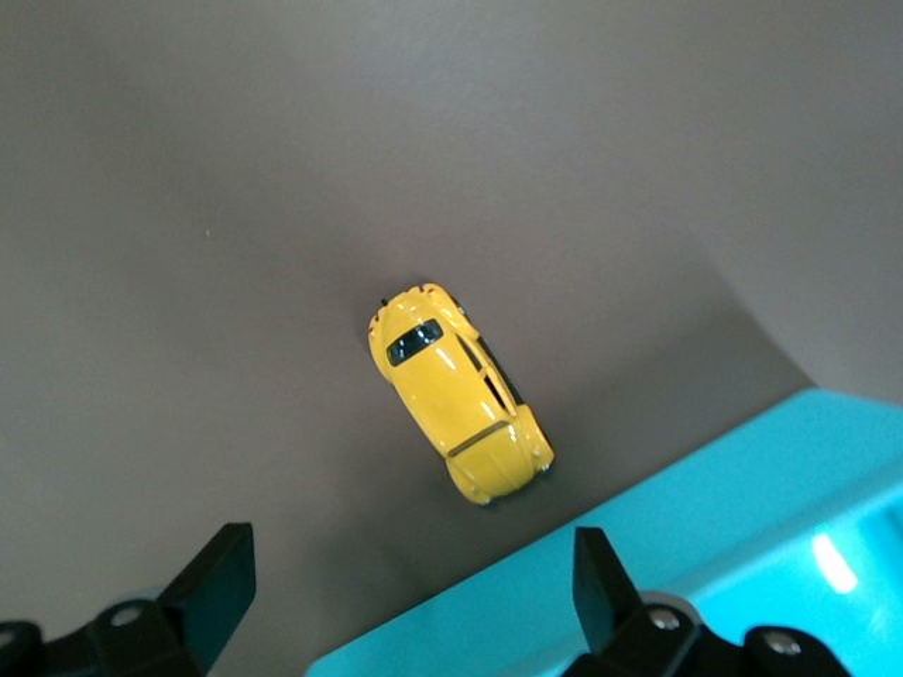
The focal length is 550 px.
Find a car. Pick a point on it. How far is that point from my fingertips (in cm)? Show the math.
Where the fingertips would meet: pixel (418, 539), depth ~ 16.4 cm
Car: pixel (428, 349), depth ~ 23.2 cm
Ahead = object depth - fingertip depth = 23.2 - 16.4 = 6.8 cm
Right of the fingertips ~ 0.0 cm
Down from the fingertips ~ -5.6 cm
Total distance = sqrt(ahead**2 + right**2 + down**2) = sqrt(6.8**2 + 0.0**2 + (-5.6)**2) = 8.8 cm
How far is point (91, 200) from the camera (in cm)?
25.8
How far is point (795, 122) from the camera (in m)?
0.23
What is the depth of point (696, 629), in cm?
10.1
